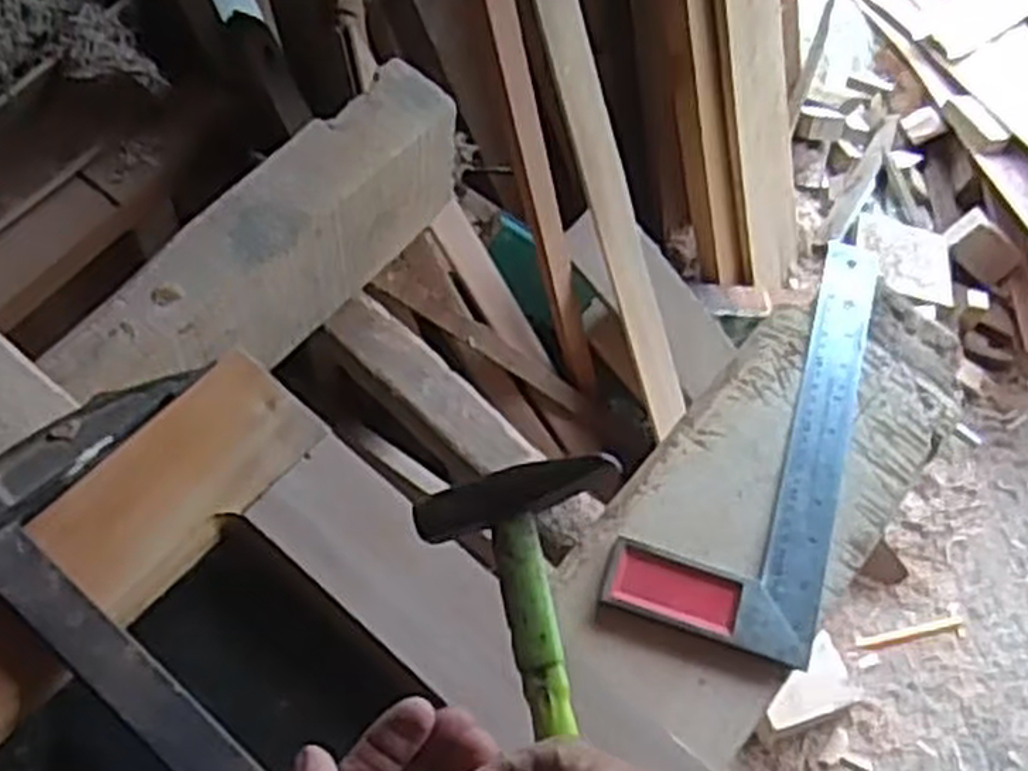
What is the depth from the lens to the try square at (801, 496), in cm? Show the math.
Opposite edges: (839, 240), (699, 634)
Physical size parallel to the image plane: about 26.6 cm
Size in the image = sqrt((839 - 699)^2 + (634 - 240)^2) = 418 px
Focal length: about 1040 px
Distance = focal length * physical size / size in the image = 1040 * 26.6 / 418 = 66.2 cm
